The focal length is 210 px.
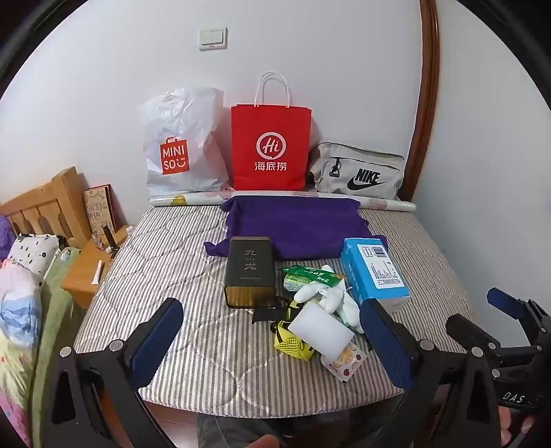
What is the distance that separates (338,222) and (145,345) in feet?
1.777

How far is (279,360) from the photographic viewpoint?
281 millimetres

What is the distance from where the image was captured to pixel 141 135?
59.1 cm

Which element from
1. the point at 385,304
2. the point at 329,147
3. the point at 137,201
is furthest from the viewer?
the point at 137,201

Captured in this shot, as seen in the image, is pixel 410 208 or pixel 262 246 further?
pixel 410 208

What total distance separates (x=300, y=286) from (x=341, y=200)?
35.1 cm

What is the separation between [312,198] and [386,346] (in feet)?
1.788

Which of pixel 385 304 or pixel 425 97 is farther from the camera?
pixel 425 97

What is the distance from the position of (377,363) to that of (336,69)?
2.651 feet

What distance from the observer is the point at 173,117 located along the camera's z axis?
46.1 cm

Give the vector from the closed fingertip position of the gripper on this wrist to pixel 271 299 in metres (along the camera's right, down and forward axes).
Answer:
(0.000, 0.065, 0.206)

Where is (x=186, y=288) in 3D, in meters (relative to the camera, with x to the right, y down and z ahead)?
(-0.162, 0.094, 0.373)

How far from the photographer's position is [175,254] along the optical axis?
1.439ft

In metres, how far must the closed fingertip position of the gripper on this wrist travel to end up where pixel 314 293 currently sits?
0.201

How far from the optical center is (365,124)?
648mm

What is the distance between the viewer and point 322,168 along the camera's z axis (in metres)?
0.641

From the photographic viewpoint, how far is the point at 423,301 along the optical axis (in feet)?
1.184

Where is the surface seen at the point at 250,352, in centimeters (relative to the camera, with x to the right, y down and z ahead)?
(-3.2, 17.1, 28.8)

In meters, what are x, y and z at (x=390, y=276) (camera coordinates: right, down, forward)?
(0.215, 0.068, 0.338)

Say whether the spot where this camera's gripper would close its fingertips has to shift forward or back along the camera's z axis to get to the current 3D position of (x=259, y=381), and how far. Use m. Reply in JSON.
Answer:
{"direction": "forward", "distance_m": 0.121}

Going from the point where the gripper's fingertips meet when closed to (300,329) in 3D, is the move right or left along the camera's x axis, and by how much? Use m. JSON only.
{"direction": "right", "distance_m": 0.037}

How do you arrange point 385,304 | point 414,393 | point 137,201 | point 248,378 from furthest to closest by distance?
1. point 137,201
2. point 385,304
3. point 248,378
4. point 414,393

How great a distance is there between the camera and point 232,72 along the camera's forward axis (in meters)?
0.507

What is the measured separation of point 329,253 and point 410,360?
394 mm

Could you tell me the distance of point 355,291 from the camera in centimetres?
36.7

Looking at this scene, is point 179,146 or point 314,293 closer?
point 314,293

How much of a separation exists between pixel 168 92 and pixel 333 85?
1.709 feet
